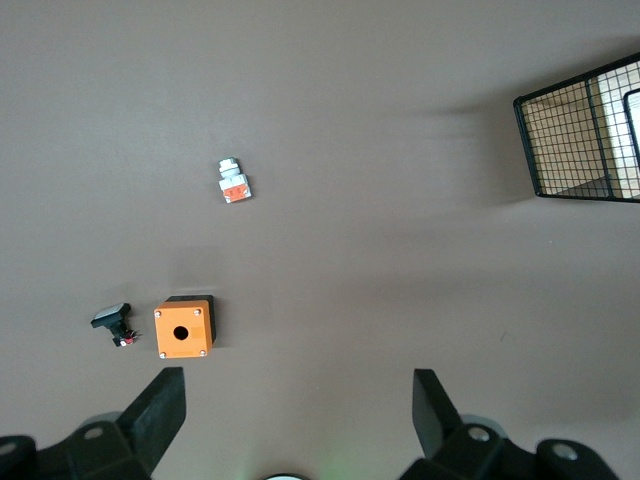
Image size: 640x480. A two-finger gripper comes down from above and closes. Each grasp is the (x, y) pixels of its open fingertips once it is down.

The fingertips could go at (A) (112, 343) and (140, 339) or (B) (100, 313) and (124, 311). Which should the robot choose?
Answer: A

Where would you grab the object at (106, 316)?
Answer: [[90, 327], [140, 318]]

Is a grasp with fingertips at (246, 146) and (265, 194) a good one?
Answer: No

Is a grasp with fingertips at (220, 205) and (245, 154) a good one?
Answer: Yes

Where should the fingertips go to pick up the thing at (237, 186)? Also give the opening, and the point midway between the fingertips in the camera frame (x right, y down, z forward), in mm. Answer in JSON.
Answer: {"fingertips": [[216, 185], [253, 173]], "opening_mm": 59, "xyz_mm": [-135, -98, 591]}

